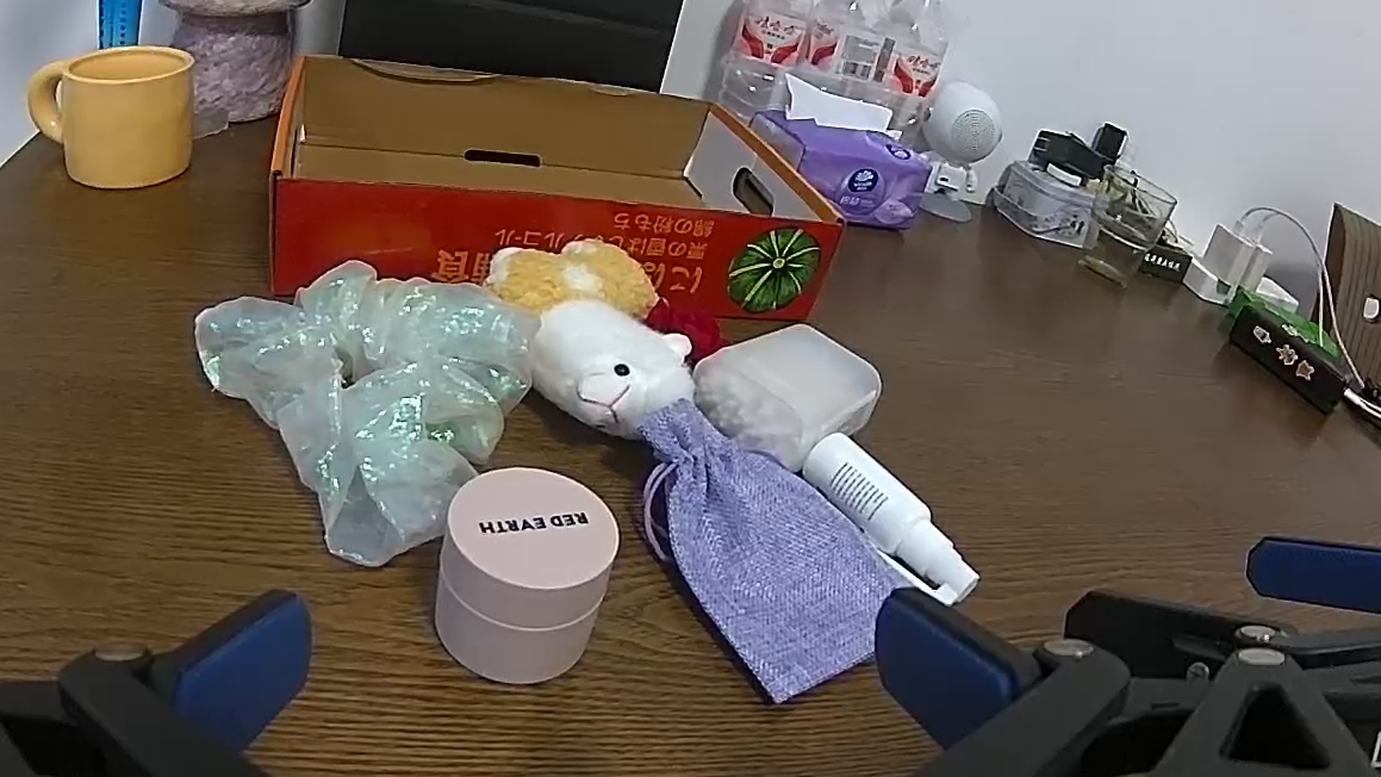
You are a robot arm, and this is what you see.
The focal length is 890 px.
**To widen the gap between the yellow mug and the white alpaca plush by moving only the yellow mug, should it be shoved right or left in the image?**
left

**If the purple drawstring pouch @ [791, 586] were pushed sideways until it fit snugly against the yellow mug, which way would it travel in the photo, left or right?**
left

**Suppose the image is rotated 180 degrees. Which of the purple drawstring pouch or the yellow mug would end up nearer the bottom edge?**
the yellow mug

